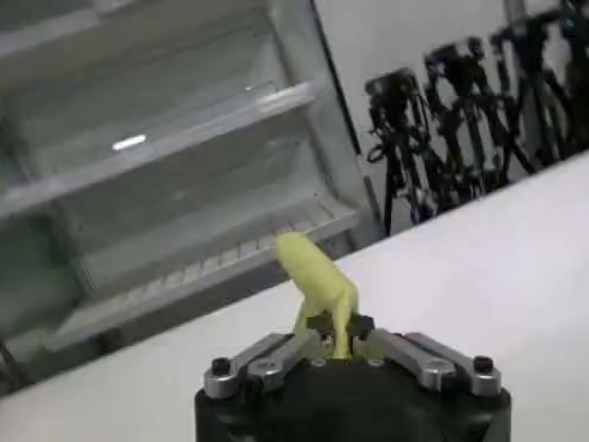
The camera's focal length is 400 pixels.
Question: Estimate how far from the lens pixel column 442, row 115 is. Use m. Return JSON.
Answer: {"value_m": 1.22}

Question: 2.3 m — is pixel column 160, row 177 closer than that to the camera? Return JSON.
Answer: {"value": true}

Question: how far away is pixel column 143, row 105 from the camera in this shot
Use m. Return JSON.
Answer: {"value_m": 1.34}

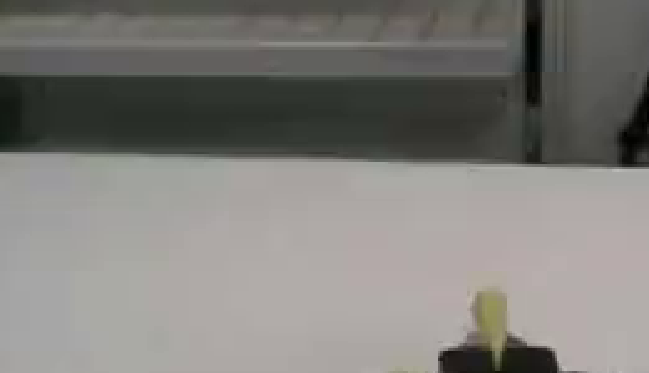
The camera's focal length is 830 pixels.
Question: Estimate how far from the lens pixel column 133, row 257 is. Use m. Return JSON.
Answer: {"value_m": 0.42}

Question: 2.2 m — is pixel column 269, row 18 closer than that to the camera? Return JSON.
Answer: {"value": true}

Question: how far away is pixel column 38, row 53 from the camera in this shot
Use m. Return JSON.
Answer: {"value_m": 1.04}

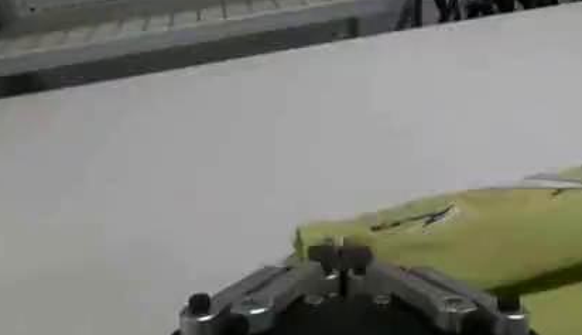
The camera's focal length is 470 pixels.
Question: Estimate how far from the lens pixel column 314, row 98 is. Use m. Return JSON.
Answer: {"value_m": 0.44}

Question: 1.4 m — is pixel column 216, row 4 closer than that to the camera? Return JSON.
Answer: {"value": true}

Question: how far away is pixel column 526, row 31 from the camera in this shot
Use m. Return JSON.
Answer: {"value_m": 0.53}

